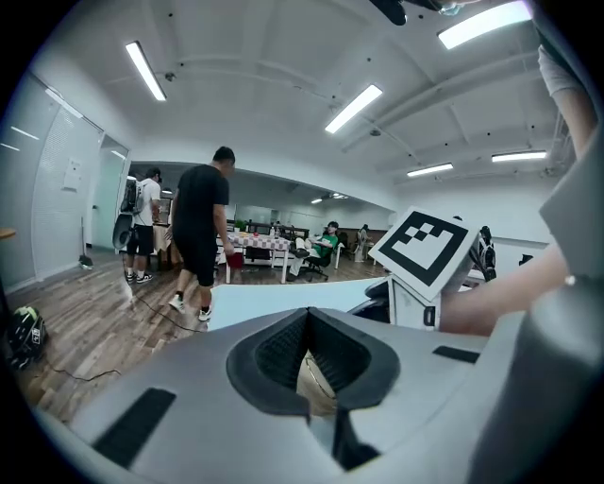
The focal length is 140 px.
Operator: So how far away from us is the surface at (234, 126) in this picture in cm?
Robot: 245 centimetres
Operator: What's the spatial distance between the surface at (369, 261) and the surface at (397, 163) in cm?
Robot: 350 centimetres
Operator: Give me the range from the camera to the surface at (369, 261). Answer in cm.
Robot: 511 centimetres
Operator: What is the depth value of the surface at (225, 267) in cm?
Robot: 255 centimetres
Operator: What's the camera depth reading for the surface at (307, 129) in cm?
Robot: 292 centimetres
Operator: Could you estimate how far the surface at (314, 302) is from the camera in cm?
Robot: 39 centimetres
Operator: I'm trying to tell which is farther from the camera, the surface at (355, 205) or the surface at (397, 163).
Robot: the surface at (355, 205)
